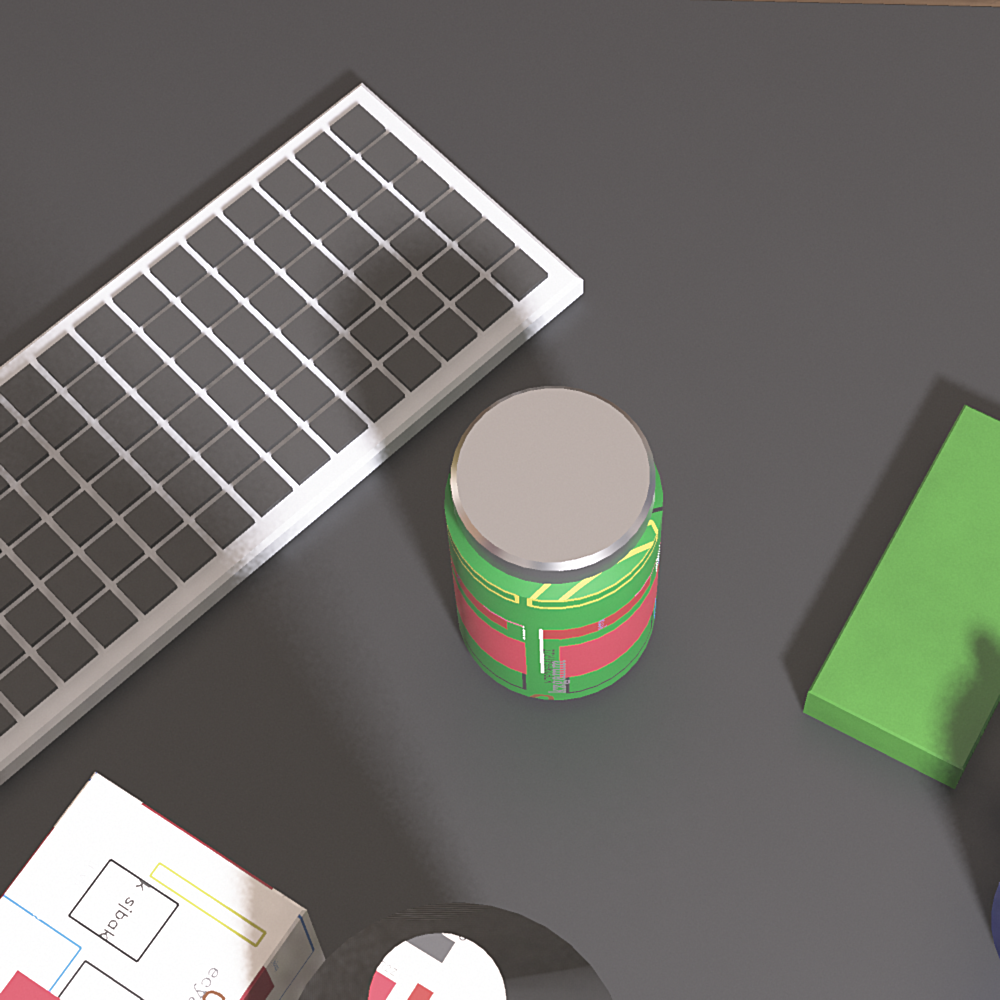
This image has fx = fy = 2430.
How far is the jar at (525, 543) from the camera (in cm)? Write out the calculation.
True size: about 7.0 cm
Edge pixels: (449, 543), (659, 543)
Apparent size = 659 - 449 = 210 px
Distance = focal length * true size / apparent size = 2430 * 7.0 / 210 = 81.0 cm
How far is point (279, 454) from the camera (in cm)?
91.7
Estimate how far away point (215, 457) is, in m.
0.918
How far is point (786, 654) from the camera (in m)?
0.895
